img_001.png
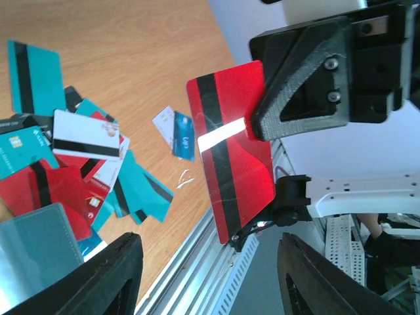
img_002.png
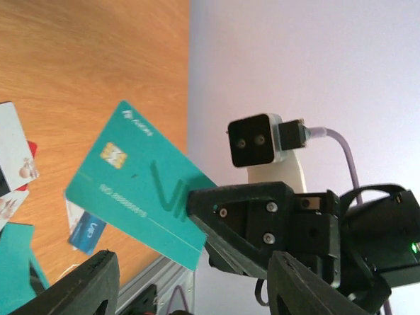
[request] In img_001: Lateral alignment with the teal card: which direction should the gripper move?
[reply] left
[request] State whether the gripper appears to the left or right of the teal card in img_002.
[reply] right
